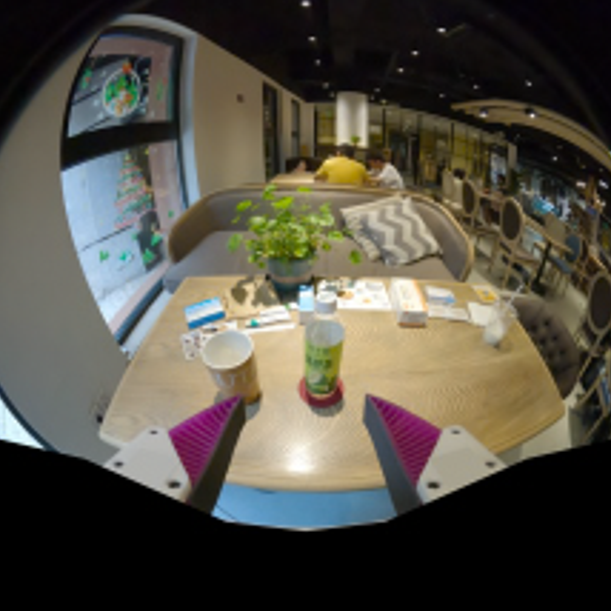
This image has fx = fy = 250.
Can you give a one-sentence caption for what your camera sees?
A gripper reaches toward a wooden café table holding a bottle, a cup, a potted plant and small boxes.

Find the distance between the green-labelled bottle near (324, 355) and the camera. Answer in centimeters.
36.6 cm

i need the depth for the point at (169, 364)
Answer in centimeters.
51.2 cm

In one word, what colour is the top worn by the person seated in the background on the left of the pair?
Yellow

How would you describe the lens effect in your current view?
Strong fisheye distortion with dark corners

